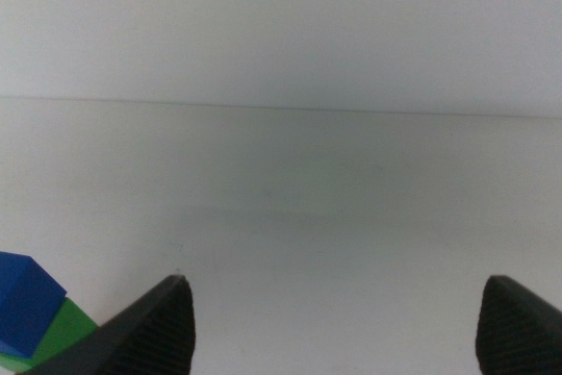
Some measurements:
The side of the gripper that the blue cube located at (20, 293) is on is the left.
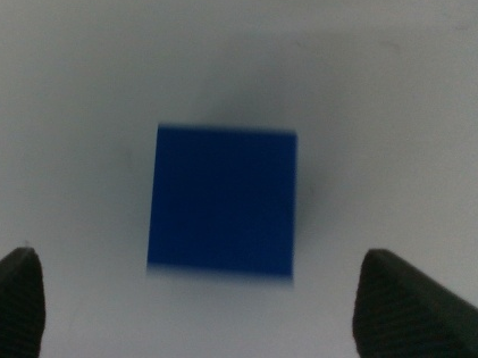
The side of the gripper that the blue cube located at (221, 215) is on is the right.
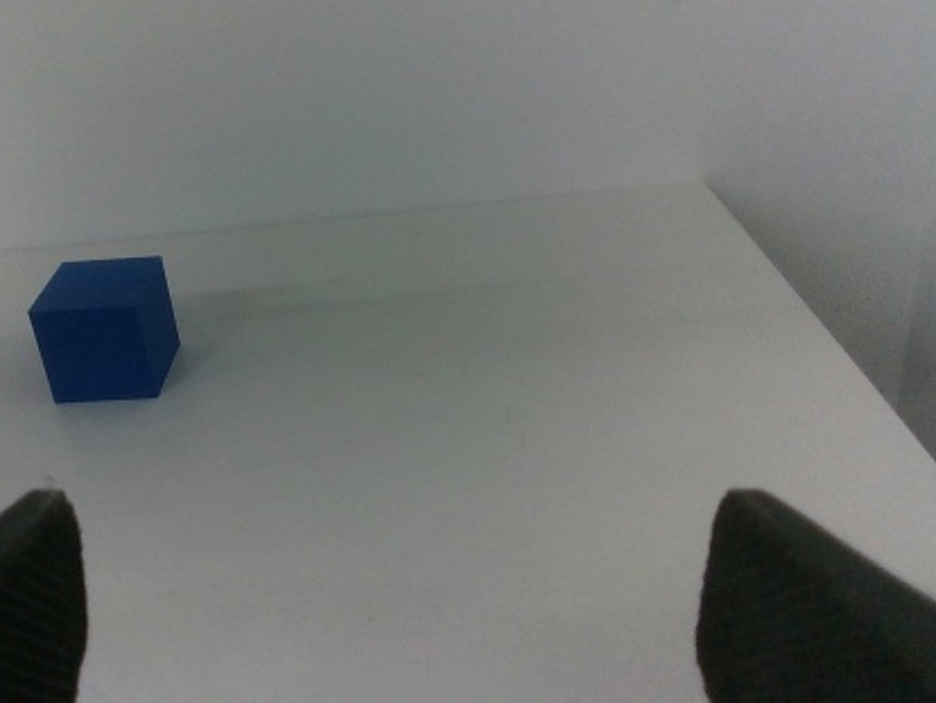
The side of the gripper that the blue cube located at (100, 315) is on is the left.
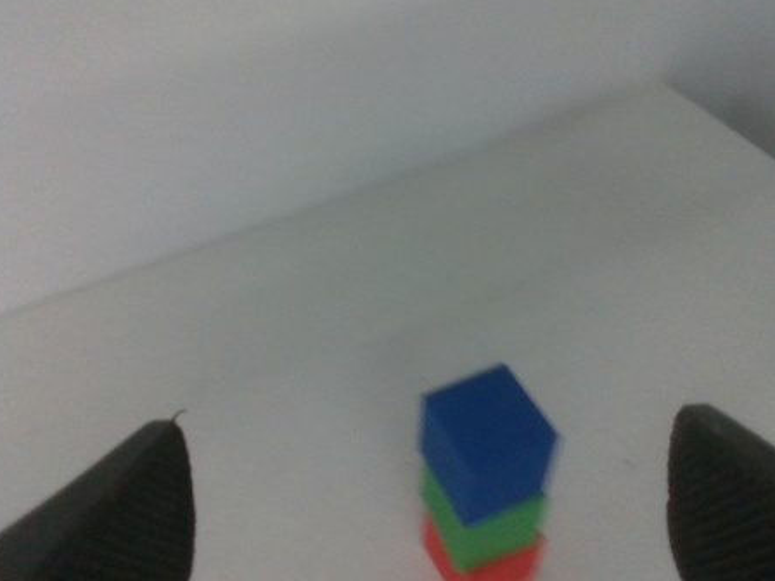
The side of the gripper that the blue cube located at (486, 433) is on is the right.
